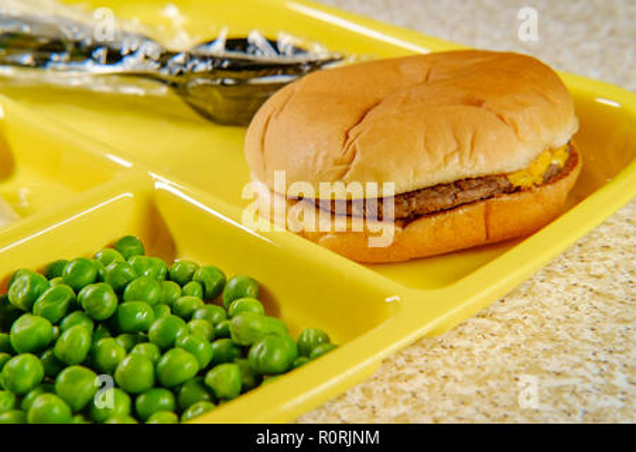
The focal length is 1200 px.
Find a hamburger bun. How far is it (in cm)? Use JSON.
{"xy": [421, 144], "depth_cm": 34.3}
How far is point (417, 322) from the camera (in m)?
0.301
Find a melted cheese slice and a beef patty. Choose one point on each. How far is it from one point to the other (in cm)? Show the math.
Melted cheese slice: at (539, 167), depth ≈ 35.7 cm
Beef patty: at (431, 198), depth ≈ 34.9 cm
Gap across the image ≈ 3.4 cm
Depth gap = 35.7 - 34.9 = 0.8 cm
Total distance = √(gap across the image² + depth gap²) = √(3.4² + 0.8²) = 3.5 cm
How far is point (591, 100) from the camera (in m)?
0.412
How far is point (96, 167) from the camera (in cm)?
38.7
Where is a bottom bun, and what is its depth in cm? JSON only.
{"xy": [451, 222], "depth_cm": 35.0}
